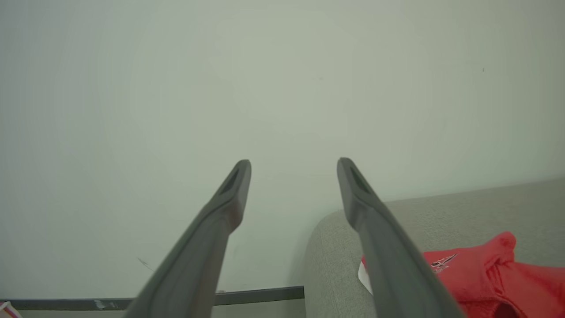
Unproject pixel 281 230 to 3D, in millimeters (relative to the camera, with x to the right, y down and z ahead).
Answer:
(-4, 182, 542)

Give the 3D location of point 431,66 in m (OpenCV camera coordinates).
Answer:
(0.275, -0.169, 0.400)

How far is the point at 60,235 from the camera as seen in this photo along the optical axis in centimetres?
54.5

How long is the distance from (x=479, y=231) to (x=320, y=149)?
0.292m

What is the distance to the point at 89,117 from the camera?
439 millimetres

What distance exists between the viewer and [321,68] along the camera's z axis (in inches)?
15.89

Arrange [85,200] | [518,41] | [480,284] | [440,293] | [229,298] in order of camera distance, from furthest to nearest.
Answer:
[229,298] → [85,200] → [518,41] → [480,284] → [440,293]

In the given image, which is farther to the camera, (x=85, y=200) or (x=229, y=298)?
(x=229, y=298)

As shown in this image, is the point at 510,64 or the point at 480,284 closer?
the point at 480,284

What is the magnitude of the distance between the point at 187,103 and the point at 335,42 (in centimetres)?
30.2

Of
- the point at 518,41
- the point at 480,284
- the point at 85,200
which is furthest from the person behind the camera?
the point at 85,200

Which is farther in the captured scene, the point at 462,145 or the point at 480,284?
the point at 462,145

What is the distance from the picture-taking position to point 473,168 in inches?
18.86

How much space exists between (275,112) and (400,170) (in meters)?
0.303

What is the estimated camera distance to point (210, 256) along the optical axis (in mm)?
66

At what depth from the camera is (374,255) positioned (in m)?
0.067

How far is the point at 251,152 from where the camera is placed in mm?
468

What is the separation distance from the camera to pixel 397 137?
455mm

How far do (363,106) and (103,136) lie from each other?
54.3 centimetres

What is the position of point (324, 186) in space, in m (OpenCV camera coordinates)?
(0.093, 0.066, 0.498)

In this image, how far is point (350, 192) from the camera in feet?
0.279

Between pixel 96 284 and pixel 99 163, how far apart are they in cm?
40.2

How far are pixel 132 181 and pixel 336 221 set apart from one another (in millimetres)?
459
